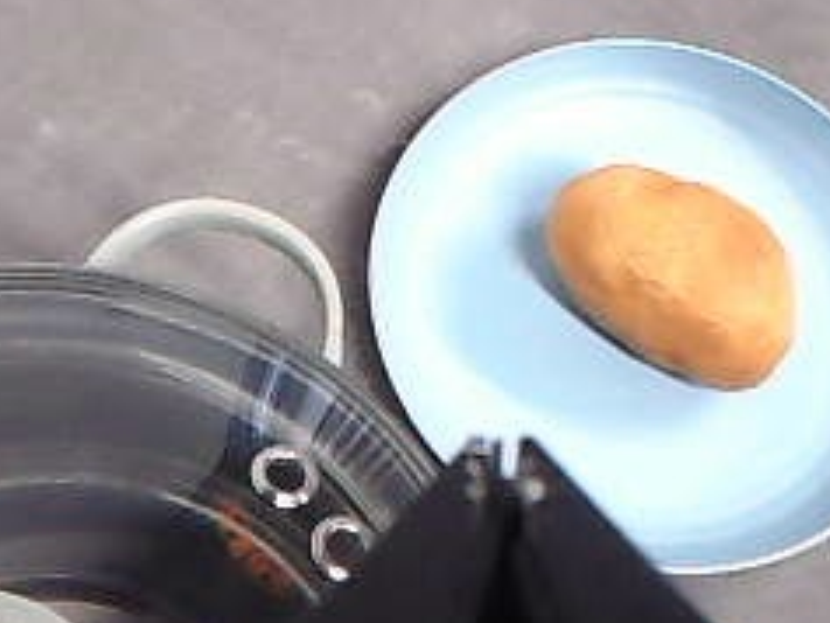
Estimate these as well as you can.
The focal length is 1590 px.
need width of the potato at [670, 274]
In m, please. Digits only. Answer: 0.062
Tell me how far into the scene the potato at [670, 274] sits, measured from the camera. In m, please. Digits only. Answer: 0.511
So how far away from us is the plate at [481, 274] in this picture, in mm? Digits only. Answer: 561
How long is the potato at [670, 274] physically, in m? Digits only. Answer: 0.090
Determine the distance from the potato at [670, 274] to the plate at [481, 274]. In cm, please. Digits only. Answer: 7.9
